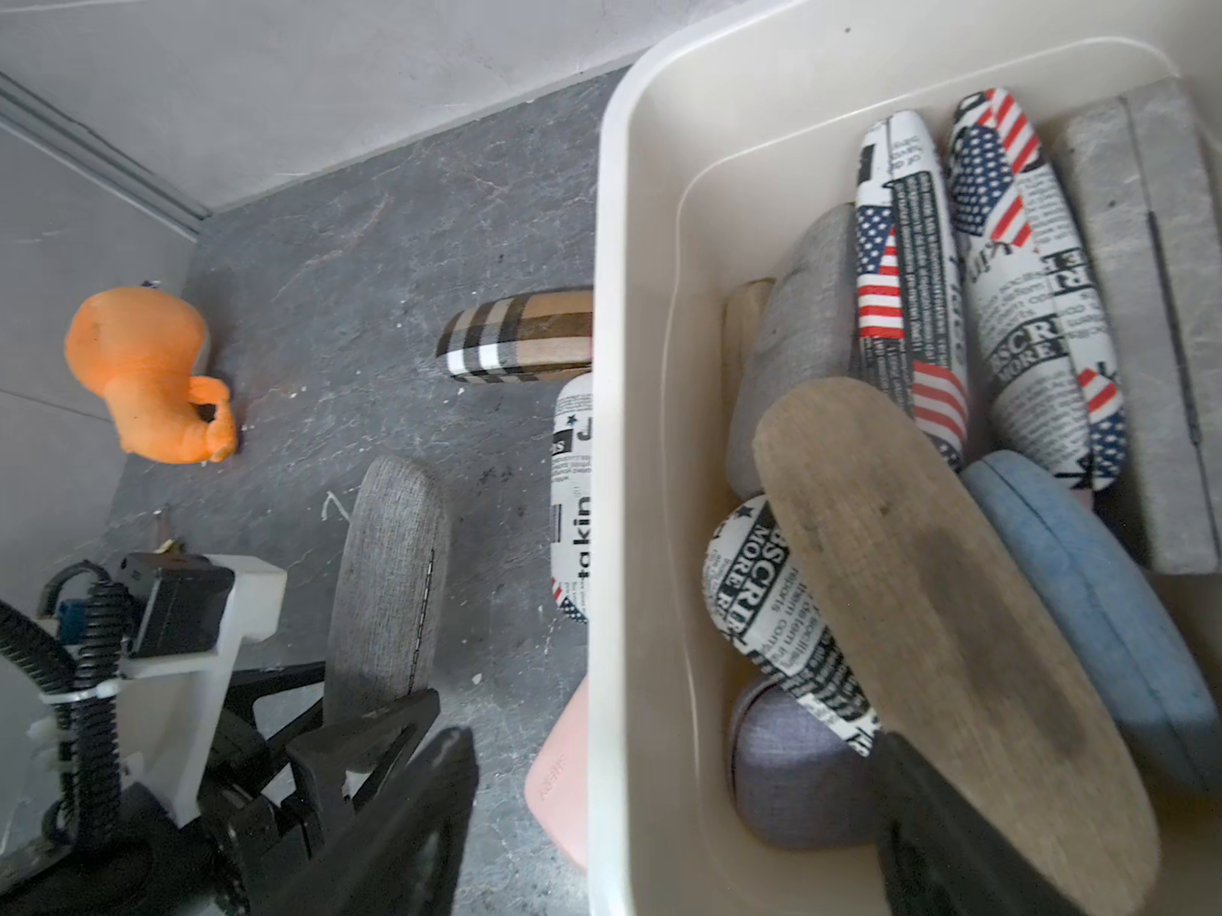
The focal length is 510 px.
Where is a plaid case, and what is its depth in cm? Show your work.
Location: (517, 339)
Endpoints: (512, 297), (518, 380)
Size in the image = √((518 - 512)² + (380 - 297)²) = 83 px
Physical size ≈ 6.2 cm
Depth = focal length × physical size / size in the image = 510 × 6.2 / 83 = 38.1 cm
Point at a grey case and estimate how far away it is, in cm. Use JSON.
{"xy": [1187, 508], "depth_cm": 17.6}
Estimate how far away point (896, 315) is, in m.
0.202
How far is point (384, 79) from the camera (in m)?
0.538
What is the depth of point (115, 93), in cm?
56.7
